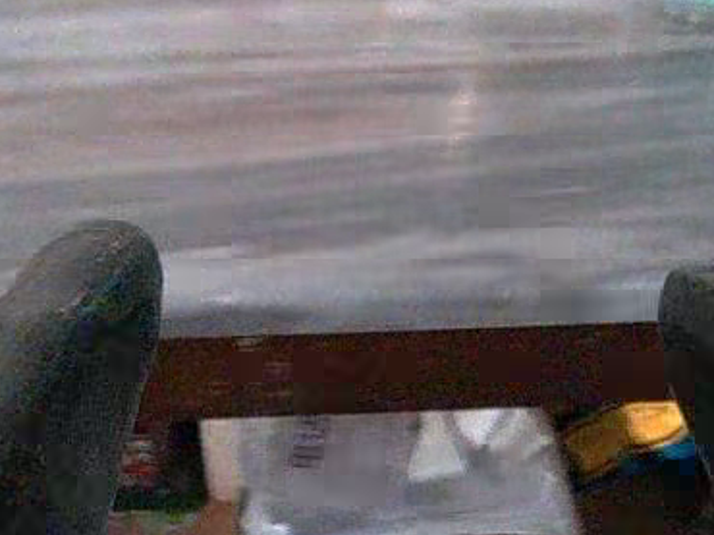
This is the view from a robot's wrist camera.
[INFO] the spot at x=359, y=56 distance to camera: 42.7cm
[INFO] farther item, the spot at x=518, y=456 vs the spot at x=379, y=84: The spot at x=518, y=456
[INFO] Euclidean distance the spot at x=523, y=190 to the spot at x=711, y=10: 32.4cm
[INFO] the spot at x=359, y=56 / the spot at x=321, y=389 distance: 22.0cm
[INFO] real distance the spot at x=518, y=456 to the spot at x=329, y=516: 19.5cm
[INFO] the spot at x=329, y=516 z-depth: 72.8cm
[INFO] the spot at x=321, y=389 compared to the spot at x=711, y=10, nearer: The spot at x=321, y=389
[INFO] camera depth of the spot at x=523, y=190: 31.2cm
